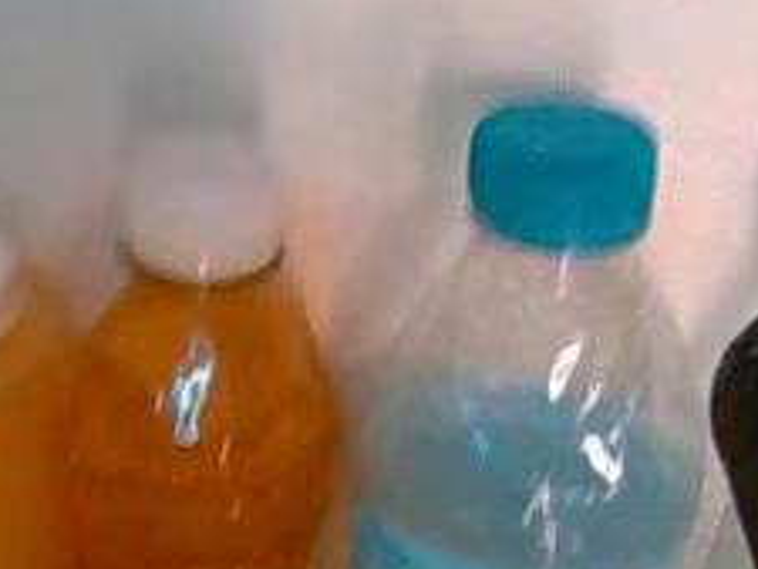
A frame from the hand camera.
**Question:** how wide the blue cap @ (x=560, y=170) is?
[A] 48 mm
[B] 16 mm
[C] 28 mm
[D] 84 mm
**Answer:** [C]

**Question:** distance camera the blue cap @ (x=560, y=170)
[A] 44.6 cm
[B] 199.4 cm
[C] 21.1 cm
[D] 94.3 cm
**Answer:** [C]

